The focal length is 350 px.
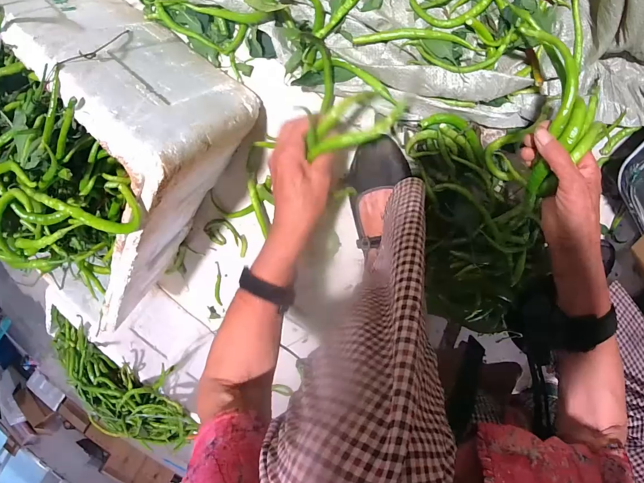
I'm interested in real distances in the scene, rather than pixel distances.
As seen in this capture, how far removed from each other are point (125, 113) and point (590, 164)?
44.2cm

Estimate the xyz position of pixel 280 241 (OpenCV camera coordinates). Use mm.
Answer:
(-44, 0, 375)

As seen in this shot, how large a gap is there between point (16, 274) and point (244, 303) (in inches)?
71.57

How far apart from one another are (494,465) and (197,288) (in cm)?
70.4

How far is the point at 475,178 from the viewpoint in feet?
1.44

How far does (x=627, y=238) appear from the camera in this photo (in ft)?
1.37

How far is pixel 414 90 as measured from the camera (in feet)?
1.25

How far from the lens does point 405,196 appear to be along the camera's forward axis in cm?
31.8

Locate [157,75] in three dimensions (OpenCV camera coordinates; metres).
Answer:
(-0.196, -0.195, 0.346)

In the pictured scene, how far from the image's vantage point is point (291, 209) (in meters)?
0.37

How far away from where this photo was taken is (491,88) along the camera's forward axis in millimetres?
346

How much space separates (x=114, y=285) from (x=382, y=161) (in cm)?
39.9

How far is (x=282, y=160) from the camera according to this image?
36.3 centimetres

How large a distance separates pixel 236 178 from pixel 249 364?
1.024 ft

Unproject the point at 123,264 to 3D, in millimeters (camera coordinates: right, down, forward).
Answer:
(-243, 31, 377)

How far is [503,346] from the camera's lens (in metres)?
0.62

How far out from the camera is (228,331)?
360 millimetres
